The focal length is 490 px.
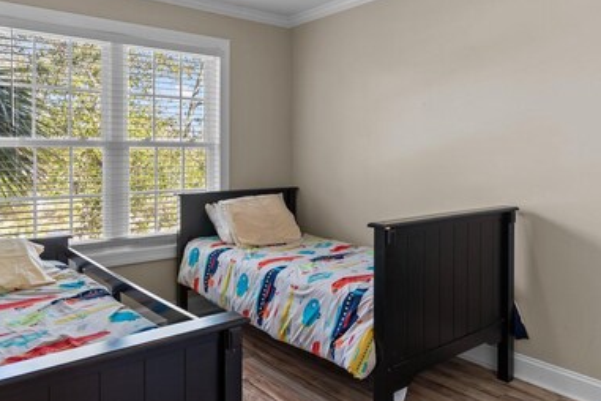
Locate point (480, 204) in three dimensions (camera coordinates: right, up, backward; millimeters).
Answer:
(1060, -15, -2912)

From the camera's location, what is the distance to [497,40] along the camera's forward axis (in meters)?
2.73

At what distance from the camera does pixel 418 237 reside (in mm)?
2201

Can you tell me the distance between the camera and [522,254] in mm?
2740

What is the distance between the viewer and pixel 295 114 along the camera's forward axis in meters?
4.21

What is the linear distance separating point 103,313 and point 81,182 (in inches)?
56.5

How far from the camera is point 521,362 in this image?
2.79 m

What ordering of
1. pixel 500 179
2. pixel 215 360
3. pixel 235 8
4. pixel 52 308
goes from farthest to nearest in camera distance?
pixel 235 8
pixel 500 179
pixel 52 308
pixel 215 360

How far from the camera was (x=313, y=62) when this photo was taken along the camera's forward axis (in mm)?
3992

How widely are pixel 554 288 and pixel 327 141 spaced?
6.36 feet

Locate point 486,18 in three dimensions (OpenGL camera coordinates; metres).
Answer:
(1.08, 1.06, -2.77)

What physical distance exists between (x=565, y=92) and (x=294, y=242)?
200 cm

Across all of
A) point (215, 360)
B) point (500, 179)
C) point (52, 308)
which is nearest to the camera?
point (215, 360)

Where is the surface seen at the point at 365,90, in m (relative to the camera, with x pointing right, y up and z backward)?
(0.48, 0.81, -3.55)

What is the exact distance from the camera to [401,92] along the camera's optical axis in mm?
3288

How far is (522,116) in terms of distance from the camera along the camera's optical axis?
2.66 m

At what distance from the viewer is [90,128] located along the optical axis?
323 centimetres

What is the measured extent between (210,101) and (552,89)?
94.1 inches

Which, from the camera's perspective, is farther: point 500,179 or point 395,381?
point 500,179

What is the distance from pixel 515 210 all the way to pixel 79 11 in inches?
115

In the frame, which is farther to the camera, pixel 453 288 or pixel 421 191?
pixel 421 191

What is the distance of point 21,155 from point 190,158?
114 cm

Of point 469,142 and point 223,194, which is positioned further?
point 223,194
